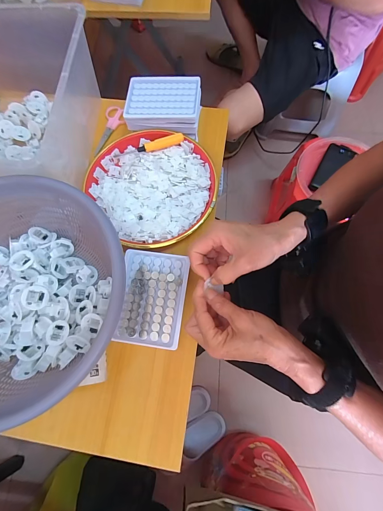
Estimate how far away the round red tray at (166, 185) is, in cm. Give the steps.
Edge pixels: (83, 190), (215, 189)
Physical size ≈ 22.7 cm
Size in pixels = √((215 − 83)² + (190 − 189)²) = 132 px
Focal length ≈ 250 px
Depth = focal length × physical size ÷ size in pixels = 250 × 22.7 ÷ 132 = 43.0 cm
